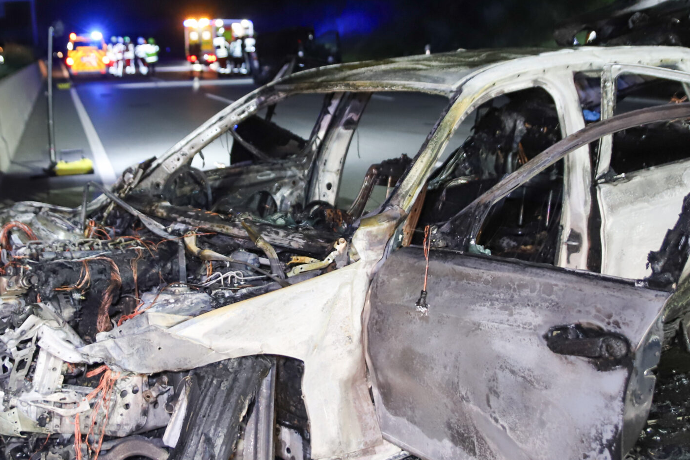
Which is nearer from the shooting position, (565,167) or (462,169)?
(565,167)

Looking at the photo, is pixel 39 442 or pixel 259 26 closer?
pixel 39 442

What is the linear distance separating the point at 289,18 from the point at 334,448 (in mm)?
68883

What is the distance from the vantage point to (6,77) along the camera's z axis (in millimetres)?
18956

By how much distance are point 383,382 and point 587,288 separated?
840mm

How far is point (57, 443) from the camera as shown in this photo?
3275mm

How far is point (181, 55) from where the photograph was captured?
6269 cm

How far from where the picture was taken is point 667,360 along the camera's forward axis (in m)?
4.58

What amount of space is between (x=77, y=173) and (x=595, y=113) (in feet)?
25.7

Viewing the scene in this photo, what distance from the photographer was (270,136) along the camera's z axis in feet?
18.3

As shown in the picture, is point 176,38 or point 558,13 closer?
point 558,13

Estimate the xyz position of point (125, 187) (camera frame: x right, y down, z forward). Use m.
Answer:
(-1.30, -0.25, 4.49)

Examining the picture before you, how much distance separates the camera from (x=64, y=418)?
10.0 feet

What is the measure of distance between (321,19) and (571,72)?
57421 mm

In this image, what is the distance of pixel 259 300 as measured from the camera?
277cm

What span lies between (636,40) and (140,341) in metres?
4.73

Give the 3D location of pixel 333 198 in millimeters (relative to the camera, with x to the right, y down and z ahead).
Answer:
(-80, -207, 5044)

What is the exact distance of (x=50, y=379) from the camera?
3.03 meters

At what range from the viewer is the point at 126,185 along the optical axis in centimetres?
452

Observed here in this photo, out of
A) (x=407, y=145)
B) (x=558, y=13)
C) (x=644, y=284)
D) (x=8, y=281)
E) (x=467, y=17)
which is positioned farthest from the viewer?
(x=467, y=17)

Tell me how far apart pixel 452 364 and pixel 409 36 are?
1590 inches

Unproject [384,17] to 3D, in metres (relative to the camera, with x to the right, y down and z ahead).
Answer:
(2.37, -13.11, 48.25)

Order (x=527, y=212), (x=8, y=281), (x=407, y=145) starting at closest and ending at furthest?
(x=8, y=281) < (x=527, y=212) < (x=407, y=145)
